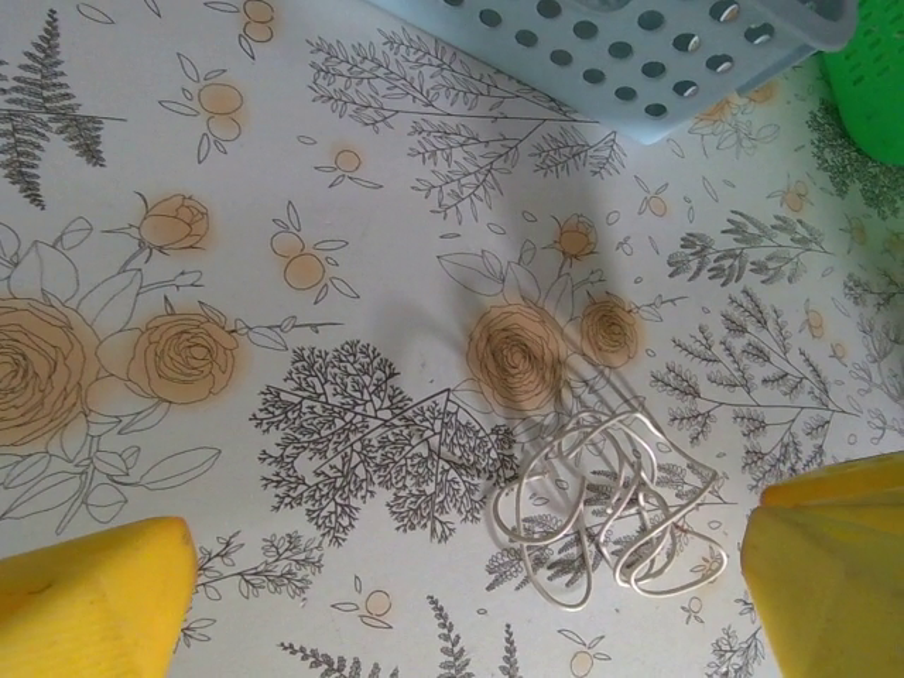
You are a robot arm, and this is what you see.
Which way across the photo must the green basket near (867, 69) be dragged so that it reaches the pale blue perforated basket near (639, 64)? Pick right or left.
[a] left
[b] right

a

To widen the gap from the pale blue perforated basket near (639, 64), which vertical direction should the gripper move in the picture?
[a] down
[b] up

a

